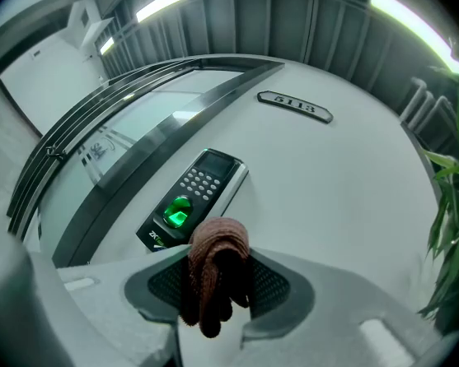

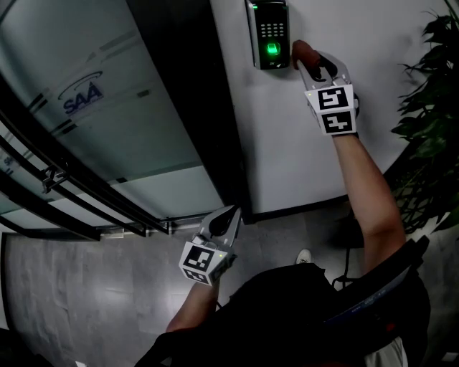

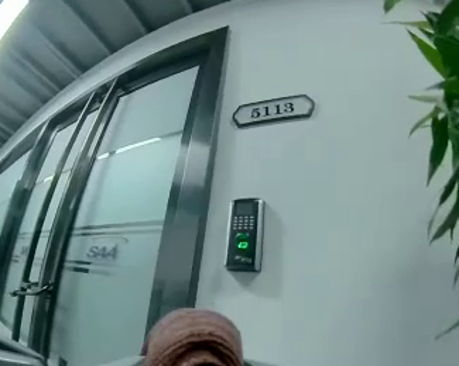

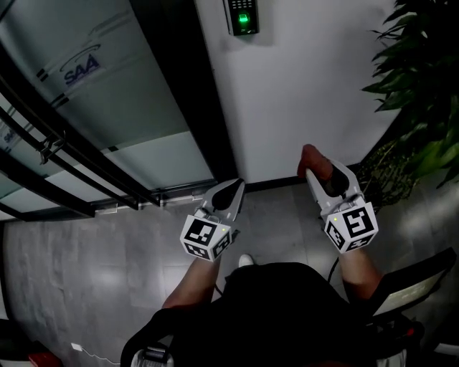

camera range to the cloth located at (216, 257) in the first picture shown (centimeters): 7
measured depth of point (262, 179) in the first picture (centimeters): 22
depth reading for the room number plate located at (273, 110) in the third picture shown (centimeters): 76
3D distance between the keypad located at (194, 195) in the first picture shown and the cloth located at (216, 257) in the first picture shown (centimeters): 11
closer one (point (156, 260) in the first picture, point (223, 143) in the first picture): point (156, 260) in the first picture
